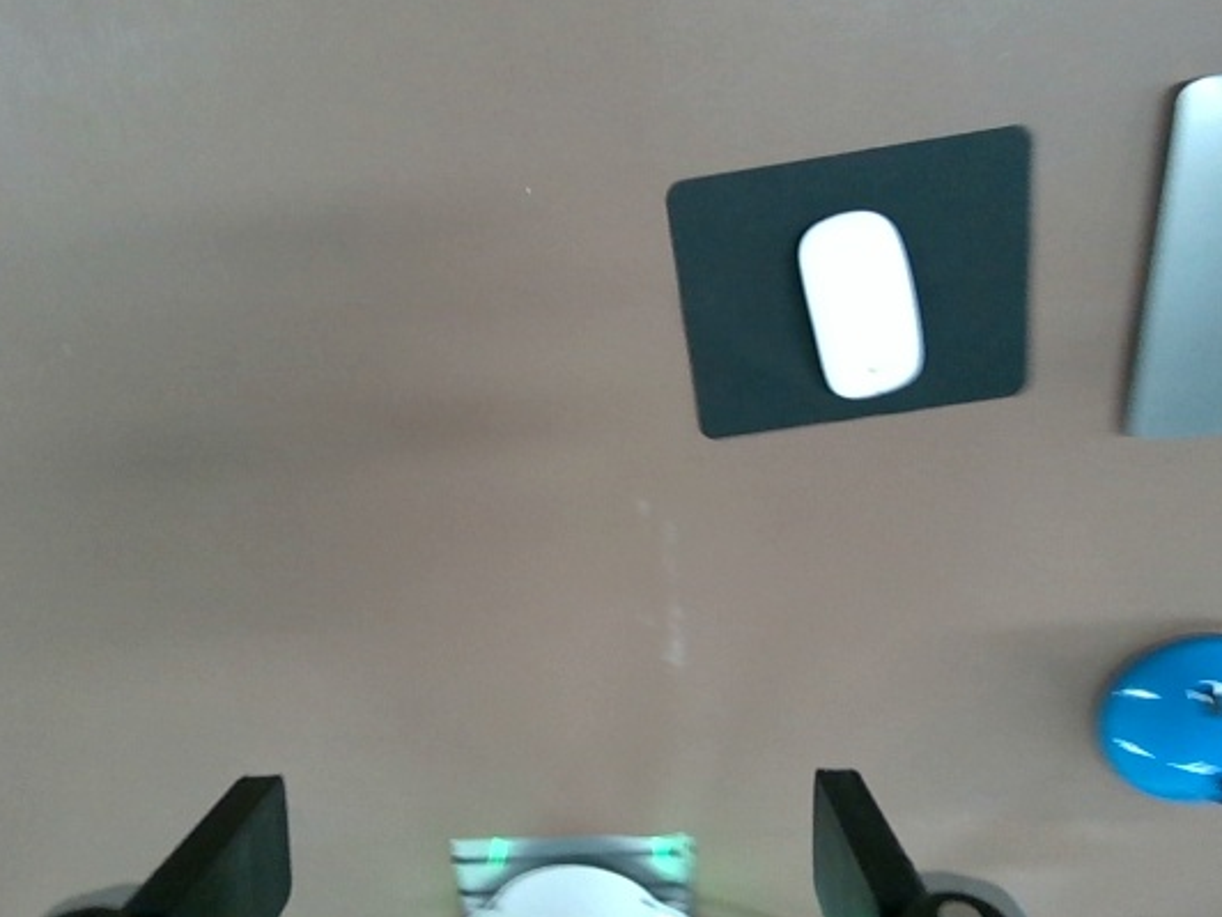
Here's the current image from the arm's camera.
Prompt: From this vantage point, how far off is the mouse seen at (860, 304)? A rough figure will do.
Response: 524 millimeters

Prompt: Can the hand, opened 30 millimeters, get around the mouse seen at (860, 304)?
Response: no

Prompt: What length does the mouse seen at (860, 304) have? A rough figure will do.
Response: 113 millimeters

